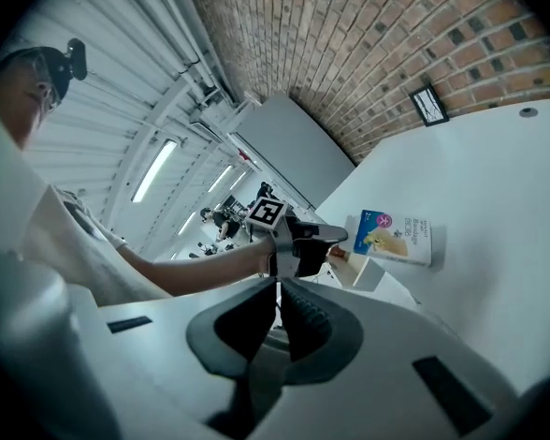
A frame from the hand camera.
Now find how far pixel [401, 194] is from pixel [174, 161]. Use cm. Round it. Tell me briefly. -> 370 cm
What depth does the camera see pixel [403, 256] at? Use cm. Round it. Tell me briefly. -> The camera is 20 cm from pixel [403, 256].
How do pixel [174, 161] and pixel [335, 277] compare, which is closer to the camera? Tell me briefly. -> Pixel [335, 277] is the nearer one.
